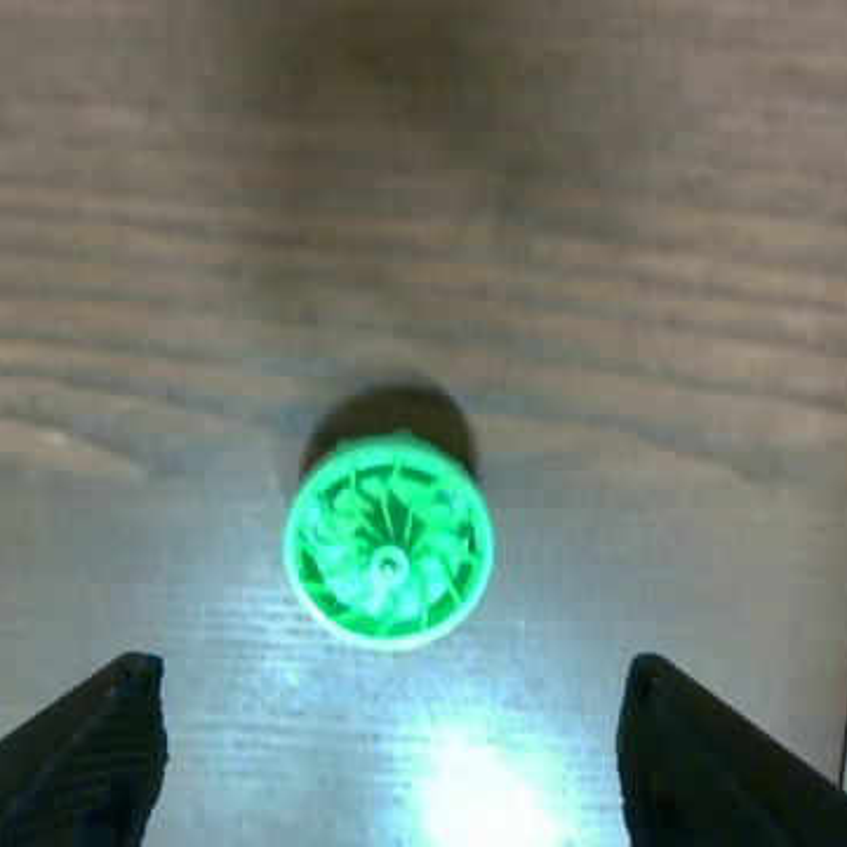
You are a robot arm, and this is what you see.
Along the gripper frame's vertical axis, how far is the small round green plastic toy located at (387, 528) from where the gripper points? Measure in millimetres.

30 mm down

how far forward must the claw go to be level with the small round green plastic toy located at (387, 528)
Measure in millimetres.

approx. 82 mm

